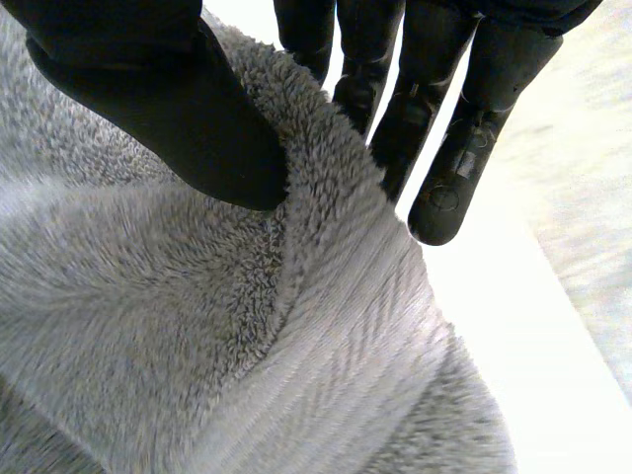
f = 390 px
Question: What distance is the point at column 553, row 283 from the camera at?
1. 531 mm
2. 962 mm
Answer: 1. 531 mm

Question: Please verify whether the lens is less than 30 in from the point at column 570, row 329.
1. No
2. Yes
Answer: 2. Yes

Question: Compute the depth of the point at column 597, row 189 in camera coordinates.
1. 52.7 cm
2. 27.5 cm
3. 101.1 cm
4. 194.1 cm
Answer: 1. 52.7 cm

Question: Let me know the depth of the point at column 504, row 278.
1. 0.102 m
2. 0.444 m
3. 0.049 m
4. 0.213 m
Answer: 2. 0.444 m

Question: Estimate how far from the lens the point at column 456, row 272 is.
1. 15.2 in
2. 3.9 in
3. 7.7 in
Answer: 1. 15.2 in

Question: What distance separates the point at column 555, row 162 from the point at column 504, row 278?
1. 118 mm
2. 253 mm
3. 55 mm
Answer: 2. 253 mm

